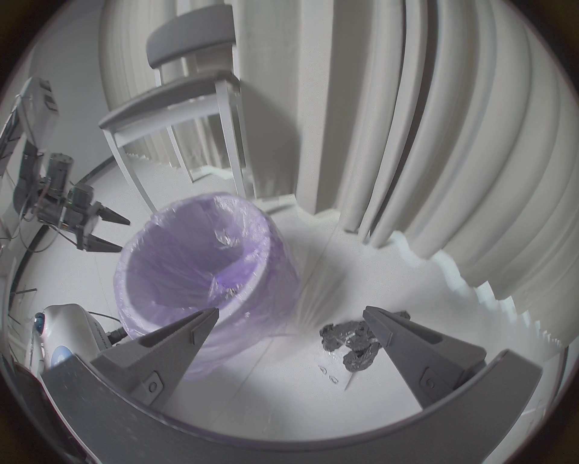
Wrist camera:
> How far from the camera would you say the surface at [402, 262] is? Answer in cm. Just the number.
42.7
> Check if the surface at [262, 163] is closer to camera than the surface at [241, 226]. Answer yes or no.
no
> Find the distance between the surface at [265, 375] and the camera. Answer in cm. Just the number.
24.8
